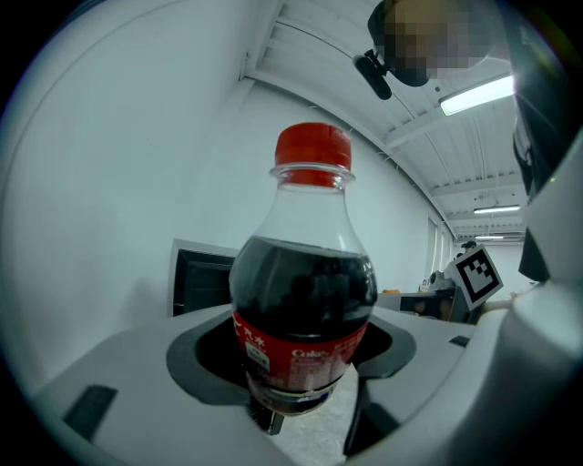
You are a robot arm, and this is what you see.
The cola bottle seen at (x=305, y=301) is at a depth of 2.2 in.
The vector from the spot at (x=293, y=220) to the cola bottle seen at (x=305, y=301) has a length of 1.5 in.
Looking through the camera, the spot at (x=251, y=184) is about 40.8 in away.
